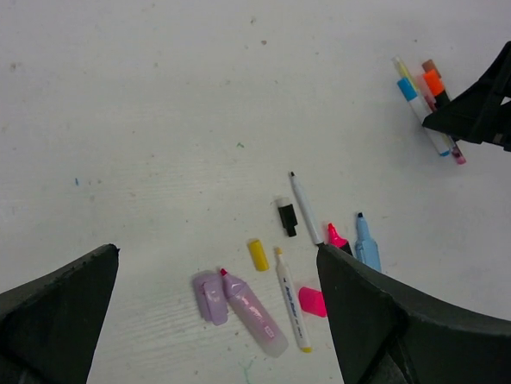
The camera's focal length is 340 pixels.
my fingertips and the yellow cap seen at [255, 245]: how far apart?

approximately 19cm

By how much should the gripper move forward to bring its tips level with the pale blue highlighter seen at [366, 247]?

approximately 13cm

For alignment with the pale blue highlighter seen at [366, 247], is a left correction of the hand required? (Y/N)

N

